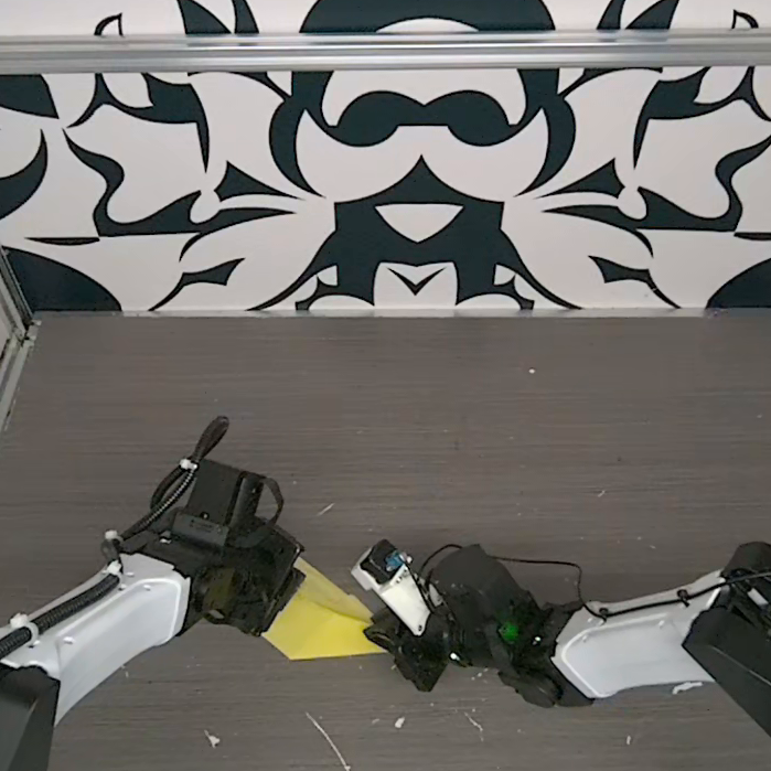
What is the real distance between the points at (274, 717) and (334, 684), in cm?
7.1
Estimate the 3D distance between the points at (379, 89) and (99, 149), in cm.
36.9
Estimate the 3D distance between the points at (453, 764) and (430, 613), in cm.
15.6
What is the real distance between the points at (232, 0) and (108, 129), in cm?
23.9
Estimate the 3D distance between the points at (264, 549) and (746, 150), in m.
0.799
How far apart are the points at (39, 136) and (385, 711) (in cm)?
81.5
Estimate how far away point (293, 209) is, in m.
1.156
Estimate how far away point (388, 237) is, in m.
1.182
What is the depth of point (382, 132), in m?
1.071
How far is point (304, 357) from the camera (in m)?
1.266
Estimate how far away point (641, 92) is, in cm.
102.4
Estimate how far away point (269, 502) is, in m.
0.765
